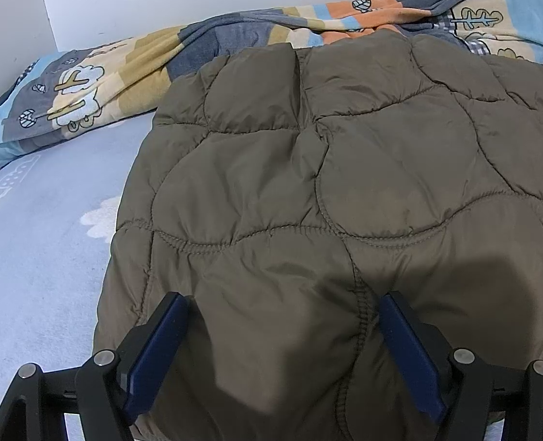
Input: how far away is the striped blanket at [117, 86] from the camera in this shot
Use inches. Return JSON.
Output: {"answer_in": 17.9}
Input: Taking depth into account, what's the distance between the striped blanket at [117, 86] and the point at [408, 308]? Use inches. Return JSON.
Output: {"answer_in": 22.2}
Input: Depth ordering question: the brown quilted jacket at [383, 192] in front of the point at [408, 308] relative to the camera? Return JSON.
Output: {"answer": false}
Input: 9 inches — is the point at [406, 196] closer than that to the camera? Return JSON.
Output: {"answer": true}
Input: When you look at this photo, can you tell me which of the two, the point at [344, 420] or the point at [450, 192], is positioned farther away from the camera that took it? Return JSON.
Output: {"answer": "point at [450, 192]"}
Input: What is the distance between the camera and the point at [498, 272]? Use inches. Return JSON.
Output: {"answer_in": 3.7}
